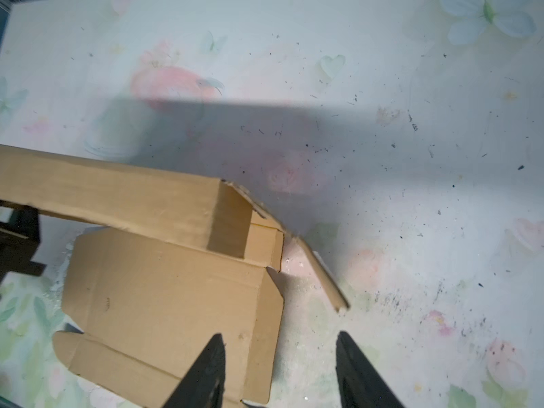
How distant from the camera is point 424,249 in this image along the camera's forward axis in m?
0.259

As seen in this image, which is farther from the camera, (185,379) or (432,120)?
(432,120)

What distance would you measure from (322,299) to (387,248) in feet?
0.320

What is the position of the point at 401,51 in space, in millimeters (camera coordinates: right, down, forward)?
(170, -186, 304)

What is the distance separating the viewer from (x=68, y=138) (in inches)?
17.15

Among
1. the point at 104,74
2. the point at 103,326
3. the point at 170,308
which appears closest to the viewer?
the point at 170,308

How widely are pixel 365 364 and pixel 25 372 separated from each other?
1.889 feet

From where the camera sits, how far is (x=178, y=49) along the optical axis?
0.402 metres

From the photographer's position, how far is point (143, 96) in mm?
405

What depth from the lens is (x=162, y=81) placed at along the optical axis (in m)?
0.400

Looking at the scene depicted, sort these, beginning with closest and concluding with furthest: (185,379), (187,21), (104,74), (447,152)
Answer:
(185,379), (447,152), (187,21), (104,74)

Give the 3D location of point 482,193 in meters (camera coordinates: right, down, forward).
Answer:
(0.238, -0.011, 0.254)

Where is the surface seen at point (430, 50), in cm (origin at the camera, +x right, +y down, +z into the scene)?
(20.2, -18.2, 29.5)

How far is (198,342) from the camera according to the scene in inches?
12.06

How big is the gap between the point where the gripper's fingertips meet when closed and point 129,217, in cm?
13.4

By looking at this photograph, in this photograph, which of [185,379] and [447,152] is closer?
[185,379]

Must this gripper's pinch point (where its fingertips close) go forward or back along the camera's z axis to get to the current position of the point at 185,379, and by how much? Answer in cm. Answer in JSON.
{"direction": "back", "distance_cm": 2.4}

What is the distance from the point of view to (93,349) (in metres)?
0.343

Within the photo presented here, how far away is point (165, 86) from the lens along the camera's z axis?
1.302ft

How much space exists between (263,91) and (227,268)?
0.245 m

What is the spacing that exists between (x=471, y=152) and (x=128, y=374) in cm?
52.2

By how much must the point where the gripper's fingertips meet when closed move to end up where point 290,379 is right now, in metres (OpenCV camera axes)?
(0.021, 0.147, 0.180)

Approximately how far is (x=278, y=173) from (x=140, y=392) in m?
0.340

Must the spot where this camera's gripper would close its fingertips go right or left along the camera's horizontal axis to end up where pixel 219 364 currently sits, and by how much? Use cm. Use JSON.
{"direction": "left", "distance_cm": 2.0}

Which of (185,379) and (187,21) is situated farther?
(187,21)

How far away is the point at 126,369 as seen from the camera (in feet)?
1.058

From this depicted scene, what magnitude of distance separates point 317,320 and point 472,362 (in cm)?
16.5
